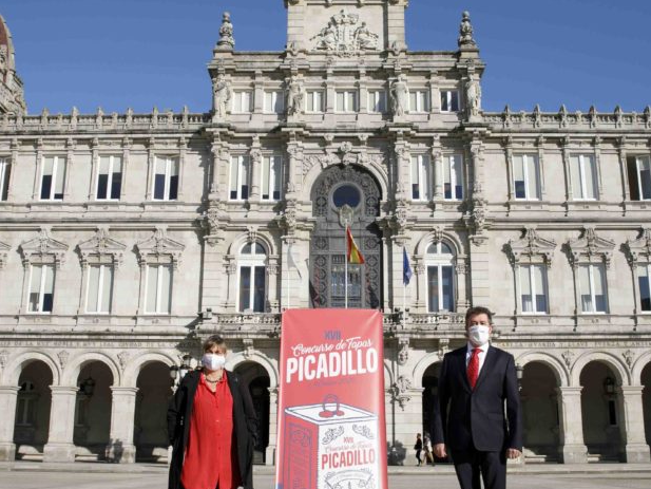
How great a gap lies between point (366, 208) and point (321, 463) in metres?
32.1

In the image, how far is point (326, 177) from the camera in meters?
40.5

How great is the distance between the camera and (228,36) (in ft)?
140

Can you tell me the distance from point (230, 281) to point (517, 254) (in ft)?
51.8

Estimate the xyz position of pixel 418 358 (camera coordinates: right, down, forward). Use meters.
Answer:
(4.83, 5.91, 37.12)

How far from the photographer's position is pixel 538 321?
1501 inches

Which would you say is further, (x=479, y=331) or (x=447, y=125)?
(x=447, y=125)

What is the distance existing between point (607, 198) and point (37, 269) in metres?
32.2

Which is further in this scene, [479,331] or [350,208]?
[350,208]

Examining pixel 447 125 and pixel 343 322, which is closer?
pixel 343 322

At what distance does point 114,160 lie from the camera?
41.9 meters

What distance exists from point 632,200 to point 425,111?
12.7 m

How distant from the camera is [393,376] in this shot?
36830 mm

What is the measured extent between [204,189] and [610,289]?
2317 centimetres

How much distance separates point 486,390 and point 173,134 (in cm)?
3570

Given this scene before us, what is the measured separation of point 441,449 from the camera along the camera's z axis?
27.1 feet

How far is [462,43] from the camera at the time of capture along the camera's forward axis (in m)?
41.9

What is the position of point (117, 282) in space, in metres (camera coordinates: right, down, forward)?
(-11.36, 2.07, 39.68)

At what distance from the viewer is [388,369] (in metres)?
36.9

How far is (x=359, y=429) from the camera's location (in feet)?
27.7

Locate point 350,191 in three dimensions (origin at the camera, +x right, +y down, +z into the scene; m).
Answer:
(1.45, -2.99, 40.57)
